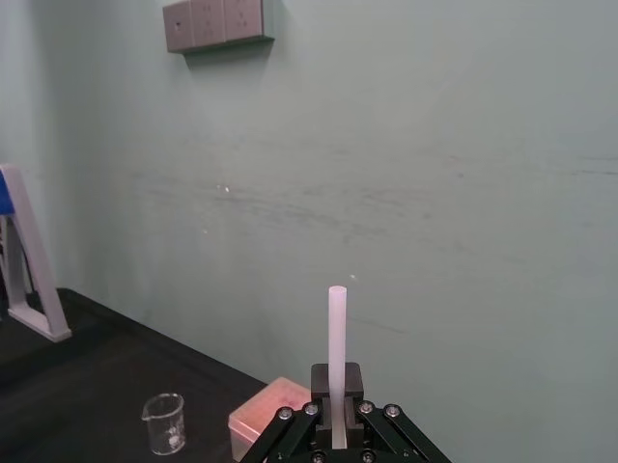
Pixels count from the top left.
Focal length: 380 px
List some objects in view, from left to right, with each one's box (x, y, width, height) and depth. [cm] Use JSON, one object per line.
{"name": "white plastic stand", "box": [0, 165, 71, 177], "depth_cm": 57.1}
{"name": "glass beaker", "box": [142, 394, 43, 61], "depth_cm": 41.1}
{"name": "electrical outlet box", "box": [163, 0, 113, 53], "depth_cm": 74.8}
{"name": "pink plastic box", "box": [228, 377, 83, 85], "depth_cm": 37.3}

